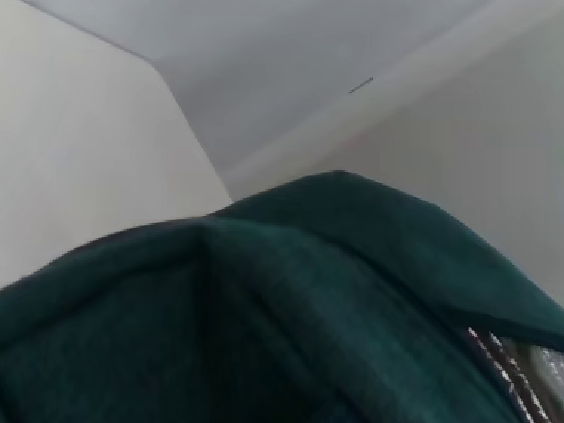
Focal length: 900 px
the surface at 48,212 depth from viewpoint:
508 millimetres.
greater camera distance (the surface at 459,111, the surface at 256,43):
The surface at 459,111.
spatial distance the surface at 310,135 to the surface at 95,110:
867 millimetres.
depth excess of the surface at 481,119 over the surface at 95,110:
1000 millimetres.
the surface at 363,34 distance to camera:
1134 millimetres.
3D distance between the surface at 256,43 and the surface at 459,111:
781 millimetres.
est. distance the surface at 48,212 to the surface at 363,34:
704 millimetres.
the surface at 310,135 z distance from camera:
1502 millimetres.
